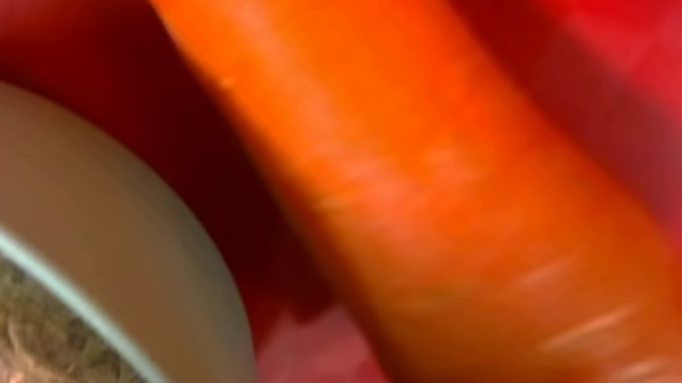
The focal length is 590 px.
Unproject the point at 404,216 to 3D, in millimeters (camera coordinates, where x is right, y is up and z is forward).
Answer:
(8, -3, 78)

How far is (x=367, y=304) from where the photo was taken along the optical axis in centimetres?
8.8

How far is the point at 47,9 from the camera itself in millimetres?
88

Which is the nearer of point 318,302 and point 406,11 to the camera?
point 406,11

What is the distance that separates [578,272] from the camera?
3.20 inches

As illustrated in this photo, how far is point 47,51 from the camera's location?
0.090 meters

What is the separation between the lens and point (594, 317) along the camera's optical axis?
8.3 centimetres

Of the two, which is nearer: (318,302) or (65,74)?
(65,74)

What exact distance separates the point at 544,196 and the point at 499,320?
0.71 inches

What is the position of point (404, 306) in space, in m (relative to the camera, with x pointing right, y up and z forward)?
(0.009, -0.017, 0.085)

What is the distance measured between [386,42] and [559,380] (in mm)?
53

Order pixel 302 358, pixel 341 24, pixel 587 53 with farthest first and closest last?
1. pixel 302 358
2. pixel 587 53
3. pixel 341 24

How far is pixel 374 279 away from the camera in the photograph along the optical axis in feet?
0.276

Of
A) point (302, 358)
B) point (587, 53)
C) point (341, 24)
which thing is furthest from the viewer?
point (302, 358)

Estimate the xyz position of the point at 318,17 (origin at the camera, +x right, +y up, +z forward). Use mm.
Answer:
(-3, 21, 72)

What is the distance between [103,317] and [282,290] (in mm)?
53

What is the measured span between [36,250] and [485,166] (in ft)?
0.179

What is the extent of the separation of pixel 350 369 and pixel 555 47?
70 mm

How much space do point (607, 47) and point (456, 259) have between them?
4.1 centimetres

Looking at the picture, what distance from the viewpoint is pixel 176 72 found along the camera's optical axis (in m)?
0.093

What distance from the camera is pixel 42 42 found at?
9.0 centimetres

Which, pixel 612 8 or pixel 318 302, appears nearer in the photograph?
pixel 612 8

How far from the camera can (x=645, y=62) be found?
0.094 metres
